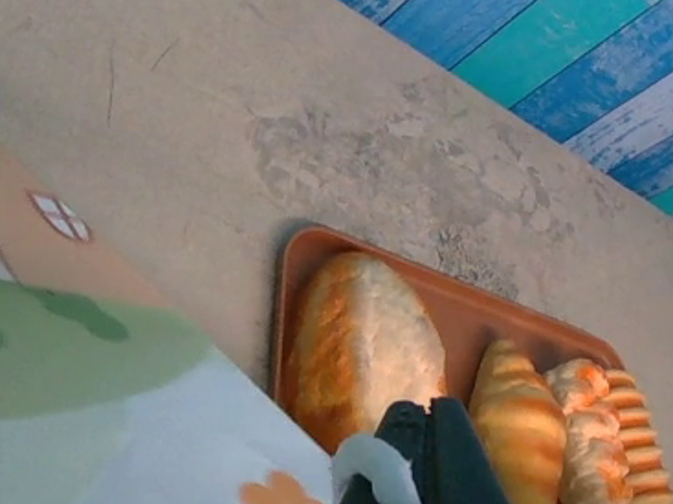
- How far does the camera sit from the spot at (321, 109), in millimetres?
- I'd say 550 mm.
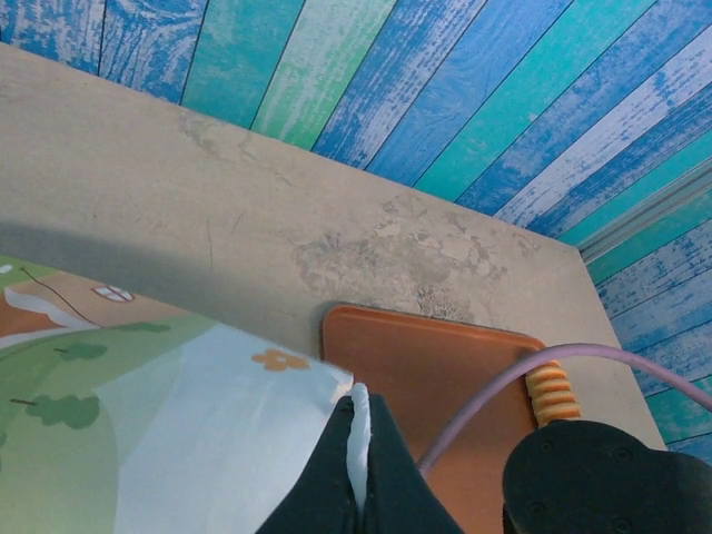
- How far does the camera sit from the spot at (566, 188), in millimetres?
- I'd say 788 mm.
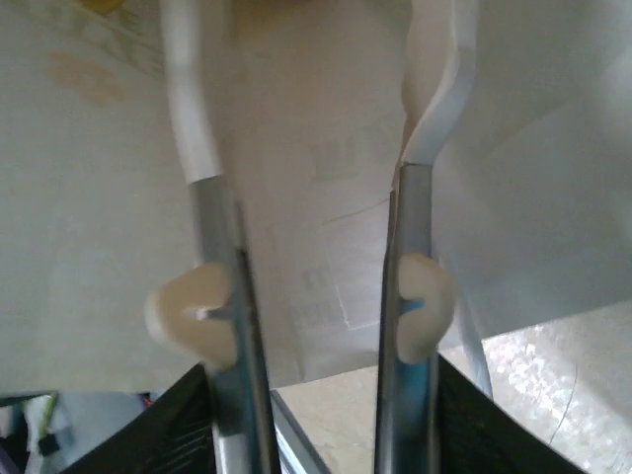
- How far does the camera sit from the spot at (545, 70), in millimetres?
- I'd say 135 mm.
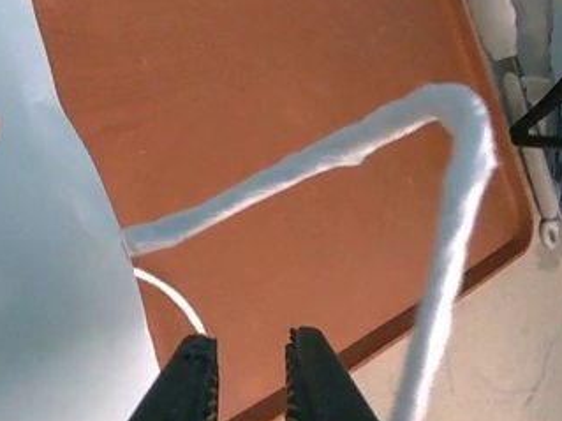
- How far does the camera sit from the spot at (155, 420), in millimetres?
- I'd say 71 mm.
